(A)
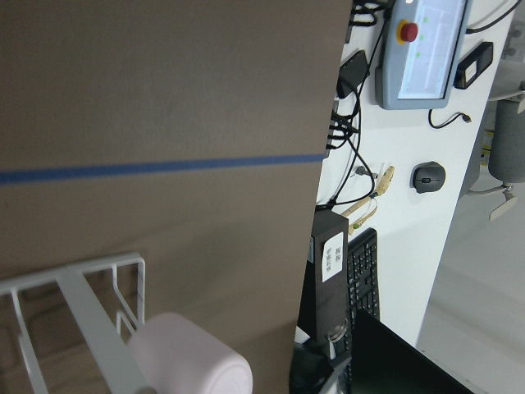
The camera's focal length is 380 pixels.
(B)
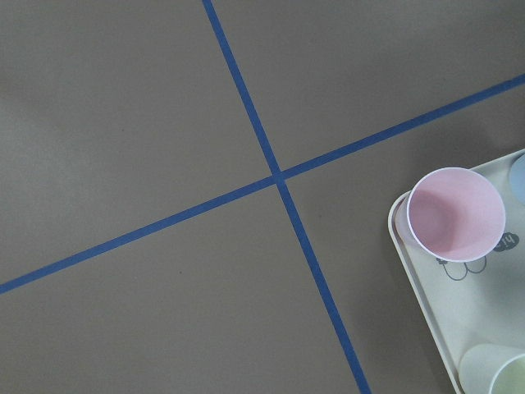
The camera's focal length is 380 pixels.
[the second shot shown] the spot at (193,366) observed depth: 0.389 metres.
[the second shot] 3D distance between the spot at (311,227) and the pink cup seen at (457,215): 0.141 metres.
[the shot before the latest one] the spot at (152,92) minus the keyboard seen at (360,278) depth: -0.491 metres.
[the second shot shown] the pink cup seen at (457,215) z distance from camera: 0.369 metres.
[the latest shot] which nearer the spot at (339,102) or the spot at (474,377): The spot at (474,377).
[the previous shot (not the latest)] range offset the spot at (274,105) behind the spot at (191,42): 0.079 metres.
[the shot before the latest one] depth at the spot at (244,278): 0.470 metres.
